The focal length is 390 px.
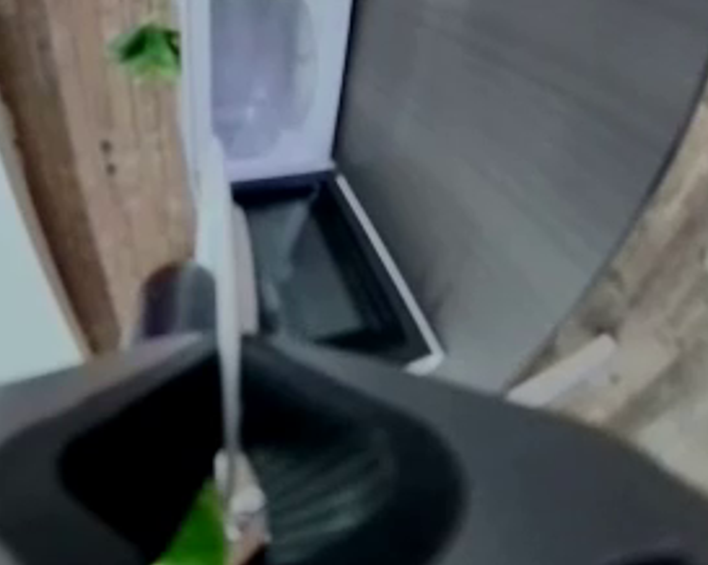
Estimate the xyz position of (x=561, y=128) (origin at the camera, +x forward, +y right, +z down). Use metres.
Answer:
(0.295, 0.170, -0.109)

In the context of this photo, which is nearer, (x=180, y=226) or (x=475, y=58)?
(x=475, y=58)

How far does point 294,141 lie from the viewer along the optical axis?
65.3 centimetres

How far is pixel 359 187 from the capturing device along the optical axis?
23.76 inches

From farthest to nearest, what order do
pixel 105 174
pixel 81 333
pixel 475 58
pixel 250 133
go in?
pixel 81 333 → pixel 105 174 → pixel 250 133 → pixel 475 58

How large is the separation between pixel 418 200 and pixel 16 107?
883mm

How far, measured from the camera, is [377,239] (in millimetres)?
584

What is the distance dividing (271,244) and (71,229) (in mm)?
767

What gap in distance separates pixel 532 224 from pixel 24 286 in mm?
1162

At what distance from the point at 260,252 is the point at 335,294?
121mm

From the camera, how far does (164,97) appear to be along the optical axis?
0.758 metres

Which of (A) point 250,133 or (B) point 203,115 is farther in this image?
(A) point 250,133

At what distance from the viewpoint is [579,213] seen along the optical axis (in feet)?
1.013

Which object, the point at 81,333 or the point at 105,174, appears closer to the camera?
the point at 105,174

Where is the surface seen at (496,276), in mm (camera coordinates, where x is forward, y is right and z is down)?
(410, 142, -3)

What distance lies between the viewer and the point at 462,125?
38.6 cm

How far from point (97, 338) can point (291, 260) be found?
1198 mm

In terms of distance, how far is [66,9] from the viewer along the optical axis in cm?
50.5

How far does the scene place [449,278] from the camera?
0.475 meters

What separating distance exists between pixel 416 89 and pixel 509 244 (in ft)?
0.659

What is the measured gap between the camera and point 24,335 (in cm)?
100.4

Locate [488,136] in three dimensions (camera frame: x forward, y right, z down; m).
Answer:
(0.363, 0.133, -0.130)

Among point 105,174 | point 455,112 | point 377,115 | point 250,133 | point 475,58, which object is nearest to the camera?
point 475,58
